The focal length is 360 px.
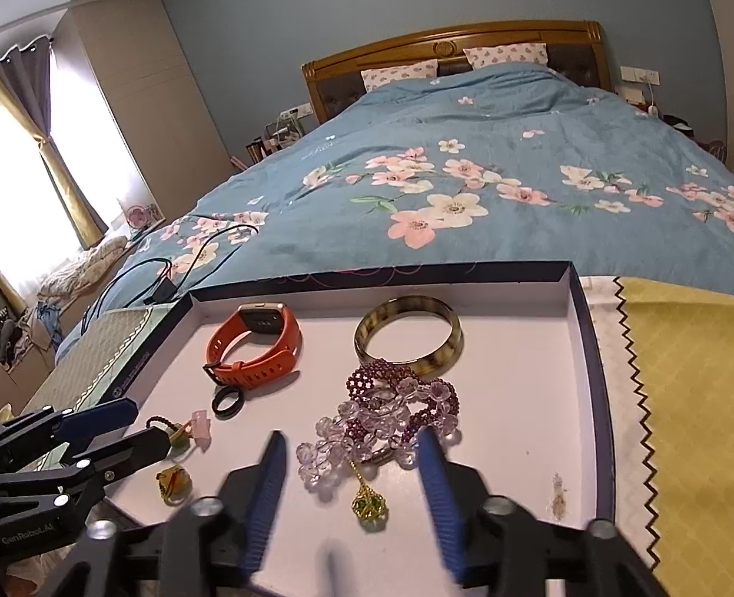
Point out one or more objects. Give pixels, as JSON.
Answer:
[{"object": "small gold-wire ring", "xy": [370, 504]}]

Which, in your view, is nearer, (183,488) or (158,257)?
(183,488)

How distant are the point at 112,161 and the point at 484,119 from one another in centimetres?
239.9

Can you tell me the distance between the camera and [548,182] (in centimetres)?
58.2

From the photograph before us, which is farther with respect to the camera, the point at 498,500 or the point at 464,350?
the point at 464,350

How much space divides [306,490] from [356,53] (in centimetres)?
234.4

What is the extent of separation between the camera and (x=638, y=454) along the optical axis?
114 mm

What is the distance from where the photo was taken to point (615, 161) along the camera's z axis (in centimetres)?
62.4

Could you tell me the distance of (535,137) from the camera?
82.3 centimetres

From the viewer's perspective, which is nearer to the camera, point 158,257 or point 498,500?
point 498,500

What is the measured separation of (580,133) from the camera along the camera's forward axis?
80.2 centimetres

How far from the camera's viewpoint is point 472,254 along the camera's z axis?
1.310 ft

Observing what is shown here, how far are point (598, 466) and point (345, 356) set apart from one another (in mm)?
152

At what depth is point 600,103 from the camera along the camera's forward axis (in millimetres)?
1089

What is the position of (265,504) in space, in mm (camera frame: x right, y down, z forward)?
(-26, 52, 78)

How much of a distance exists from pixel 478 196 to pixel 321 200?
25.3 centimetres

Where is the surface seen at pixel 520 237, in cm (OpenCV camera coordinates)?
(18.2, -7.7, 40.1)

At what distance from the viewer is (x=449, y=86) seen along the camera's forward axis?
1.53m
